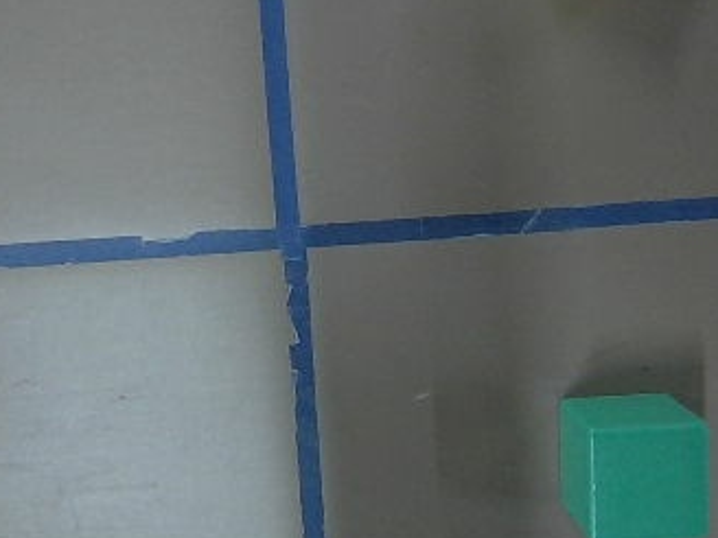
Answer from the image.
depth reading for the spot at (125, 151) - 42.3 centimetres
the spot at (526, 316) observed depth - 44.3 centimetres
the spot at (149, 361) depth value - 43.6 centimetres
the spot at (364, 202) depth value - 43.2 centimetres
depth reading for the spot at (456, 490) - 45.1 centimetres
